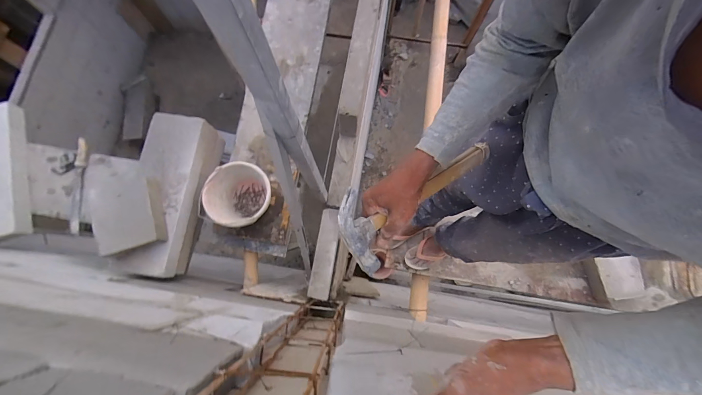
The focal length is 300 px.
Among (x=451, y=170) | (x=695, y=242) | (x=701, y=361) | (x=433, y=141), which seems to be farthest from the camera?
(x=451, y=170)

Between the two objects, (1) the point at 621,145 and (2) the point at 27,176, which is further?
(2) the point at 27,176

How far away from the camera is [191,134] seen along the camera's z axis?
4.016ft

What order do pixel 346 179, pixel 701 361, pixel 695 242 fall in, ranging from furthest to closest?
1. pixel 346 179
2. pixel 701 361
3. pixel 695 242

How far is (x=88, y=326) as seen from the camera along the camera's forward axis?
0.542 meters

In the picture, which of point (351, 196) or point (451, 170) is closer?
point (351, 196)

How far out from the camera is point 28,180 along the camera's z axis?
4.577 feet

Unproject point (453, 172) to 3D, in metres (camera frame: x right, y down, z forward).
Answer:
(0.173, -0.042, 0.513)

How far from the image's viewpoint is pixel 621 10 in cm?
19.8

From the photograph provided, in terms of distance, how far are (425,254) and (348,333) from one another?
1.948ft

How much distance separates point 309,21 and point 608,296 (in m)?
1.804

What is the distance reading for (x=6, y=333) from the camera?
452mm

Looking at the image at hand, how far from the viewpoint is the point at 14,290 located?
0.705 m

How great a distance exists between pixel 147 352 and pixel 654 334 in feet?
2.046

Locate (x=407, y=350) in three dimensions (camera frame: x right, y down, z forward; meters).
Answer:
(0.129, 0.350, 0.698)

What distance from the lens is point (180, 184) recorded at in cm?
116.5

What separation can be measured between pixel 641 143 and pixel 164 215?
4.135ft

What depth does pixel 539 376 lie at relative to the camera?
28.3 cm

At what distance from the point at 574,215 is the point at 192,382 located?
0.539m

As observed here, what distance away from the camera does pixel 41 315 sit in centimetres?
56.0

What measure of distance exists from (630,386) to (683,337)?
6.1 cm

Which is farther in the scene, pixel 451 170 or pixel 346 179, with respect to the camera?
pixel 346 179

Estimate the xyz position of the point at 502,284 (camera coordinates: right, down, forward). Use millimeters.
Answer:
(629, 360, 1268)
